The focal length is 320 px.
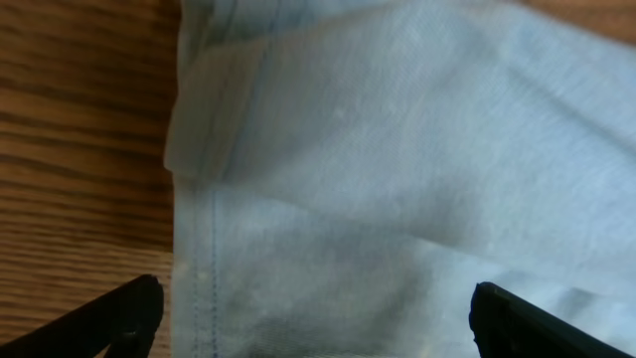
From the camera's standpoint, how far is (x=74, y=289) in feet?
0.360

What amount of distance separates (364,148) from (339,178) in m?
0.013

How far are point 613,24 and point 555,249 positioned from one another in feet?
0.275

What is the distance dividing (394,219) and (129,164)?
0.091m

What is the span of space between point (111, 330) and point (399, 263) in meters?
0.093

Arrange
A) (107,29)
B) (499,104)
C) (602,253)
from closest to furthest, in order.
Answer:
(107,29) < (499,104) < (602,253)

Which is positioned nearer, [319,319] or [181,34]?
[181,34]

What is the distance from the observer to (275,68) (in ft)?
0.323

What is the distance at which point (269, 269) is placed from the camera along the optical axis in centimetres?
11.7

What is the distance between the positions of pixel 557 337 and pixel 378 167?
0.066 m

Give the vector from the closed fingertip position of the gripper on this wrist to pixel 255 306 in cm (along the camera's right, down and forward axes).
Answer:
(-2.3, 1.4, 2.5)

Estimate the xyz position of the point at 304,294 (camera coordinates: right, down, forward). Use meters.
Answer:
(-0.005, 0.043, 0.121)

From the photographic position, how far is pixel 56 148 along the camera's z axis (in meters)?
0.098

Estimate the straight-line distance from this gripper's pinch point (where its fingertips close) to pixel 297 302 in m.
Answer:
0.031

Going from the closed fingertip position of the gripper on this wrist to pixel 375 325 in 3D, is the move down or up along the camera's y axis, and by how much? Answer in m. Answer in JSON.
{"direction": "down", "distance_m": 0.025}

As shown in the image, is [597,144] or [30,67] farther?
[597,144]

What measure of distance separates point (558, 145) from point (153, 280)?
14.5 centimetres

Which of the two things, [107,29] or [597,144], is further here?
[597,144]

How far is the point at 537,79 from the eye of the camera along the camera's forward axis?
0.110 metres

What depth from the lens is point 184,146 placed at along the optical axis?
0.102 metres

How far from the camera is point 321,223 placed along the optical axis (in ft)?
0.375

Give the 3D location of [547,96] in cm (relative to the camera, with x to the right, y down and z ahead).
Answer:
(8.0, -2.9, 11.2)

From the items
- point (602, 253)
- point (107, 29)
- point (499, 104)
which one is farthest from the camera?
point (602, 253)

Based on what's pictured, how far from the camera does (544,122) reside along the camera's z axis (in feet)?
0.377

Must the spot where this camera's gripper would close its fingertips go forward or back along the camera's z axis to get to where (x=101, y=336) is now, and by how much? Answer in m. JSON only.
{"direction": "back", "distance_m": 0.025}

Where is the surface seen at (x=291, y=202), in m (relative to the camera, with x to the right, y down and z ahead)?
(-0.009, 0.008, 0.111)

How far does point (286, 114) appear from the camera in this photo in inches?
3.99
